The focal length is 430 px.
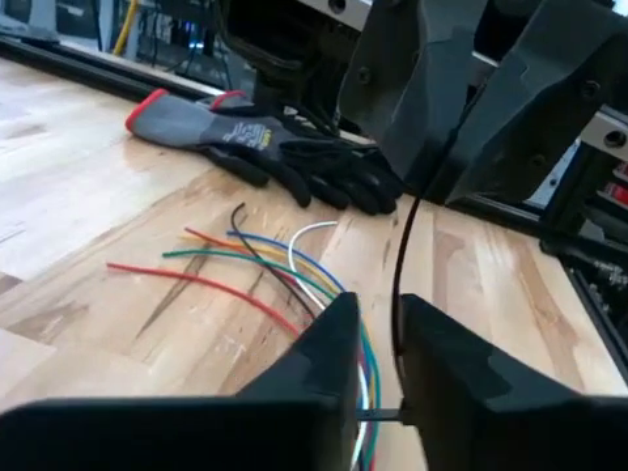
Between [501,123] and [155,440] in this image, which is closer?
[155,440]

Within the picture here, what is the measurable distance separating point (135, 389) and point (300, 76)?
0.152 m

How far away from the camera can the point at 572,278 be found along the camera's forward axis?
0.415m

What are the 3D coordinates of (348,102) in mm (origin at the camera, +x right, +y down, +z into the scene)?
(12, -46, 145)

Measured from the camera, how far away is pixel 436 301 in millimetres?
316

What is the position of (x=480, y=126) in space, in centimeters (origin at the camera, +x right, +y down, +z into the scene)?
(3.5, -2.3, 8.7)

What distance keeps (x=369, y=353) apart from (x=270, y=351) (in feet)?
0.194

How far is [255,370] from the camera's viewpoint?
8.56 inches

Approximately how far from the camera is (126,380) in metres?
0.195

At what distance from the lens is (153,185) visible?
0.365 meters

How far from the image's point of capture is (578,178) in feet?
1.451

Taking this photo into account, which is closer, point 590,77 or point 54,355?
point 590,77

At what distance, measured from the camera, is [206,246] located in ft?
1.001

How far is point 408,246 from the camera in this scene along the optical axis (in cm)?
38.5

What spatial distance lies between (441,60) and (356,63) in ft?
0.154

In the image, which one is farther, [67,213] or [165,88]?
[165,88]
